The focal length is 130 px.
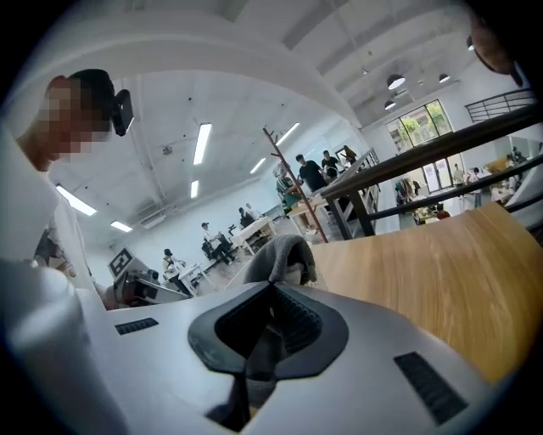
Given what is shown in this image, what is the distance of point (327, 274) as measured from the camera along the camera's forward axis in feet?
1.61

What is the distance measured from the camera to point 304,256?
0.393 ft

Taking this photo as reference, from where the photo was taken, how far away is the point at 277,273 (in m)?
0.10

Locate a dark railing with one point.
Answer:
[442,145]

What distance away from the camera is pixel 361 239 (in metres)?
0.55

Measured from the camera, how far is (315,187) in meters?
2.96

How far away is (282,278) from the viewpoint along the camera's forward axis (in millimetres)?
103
